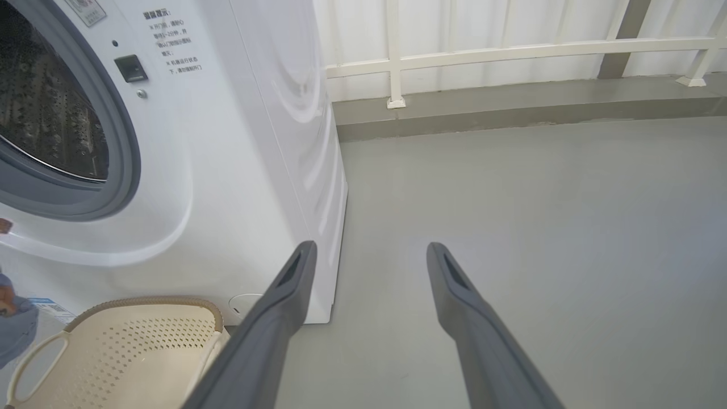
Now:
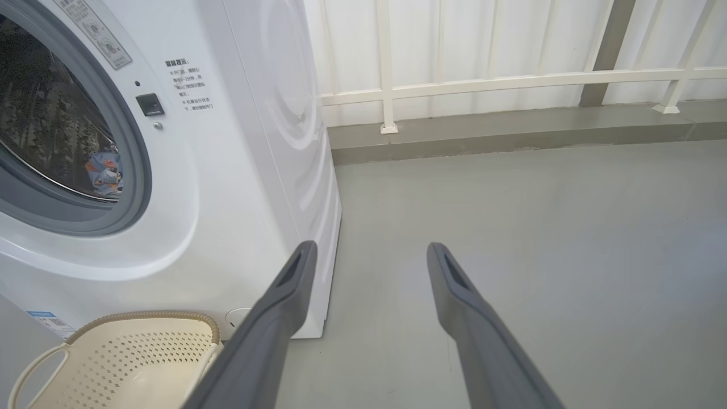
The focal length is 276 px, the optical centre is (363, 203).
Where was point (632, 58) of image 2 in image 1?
[658, 25]
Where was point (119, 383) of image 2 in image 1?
[123, 369]
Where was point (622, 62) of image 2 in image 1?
[647, 30]
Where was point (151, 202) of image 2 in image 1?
[141, 182]
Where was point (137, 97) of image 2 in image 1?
[116, 60]
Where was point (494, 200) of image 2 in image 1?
[508, 178]
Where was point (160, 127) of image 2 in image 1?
[144, 95]
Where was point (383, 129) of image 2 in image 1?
[390, 104]
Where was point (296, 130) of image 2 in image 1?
[298, 101]
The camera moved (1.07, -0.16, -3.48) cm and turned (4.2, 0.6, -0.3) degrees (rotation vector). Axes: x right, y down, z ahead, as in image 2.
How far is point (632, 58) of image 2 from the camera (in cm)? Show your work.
In image 1: (658, 25)
Lens distortion: too large to triangulate
Depth by eye ~ 93.6 cm
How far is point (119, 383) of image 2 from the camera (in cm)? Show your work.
In image 1: (123, 369)
Lens distortion: too large to triangulate
Depth by eye ~ 47.7 cm
